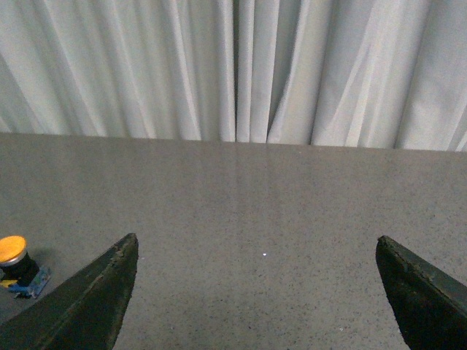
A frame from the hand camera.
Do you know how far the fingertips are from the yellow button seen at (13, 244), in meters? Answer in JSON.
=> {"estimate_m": 0.342}
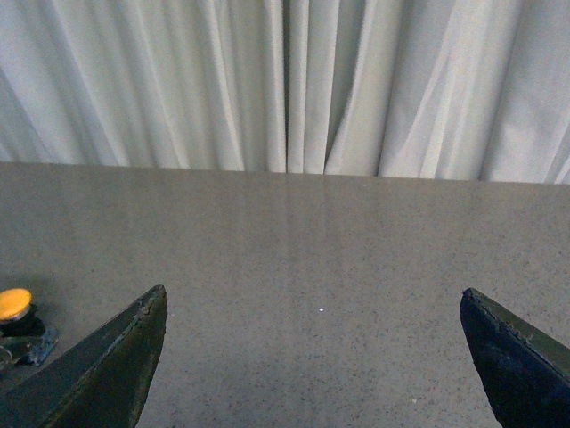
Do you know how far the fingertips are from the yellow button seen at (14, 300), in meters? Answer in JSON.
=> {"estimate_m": 0.342}
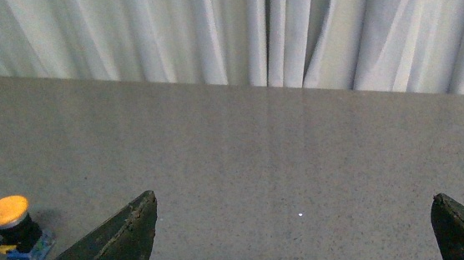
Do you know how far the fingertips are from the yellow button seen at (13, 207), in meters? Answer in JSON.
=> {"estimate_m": 0.338}
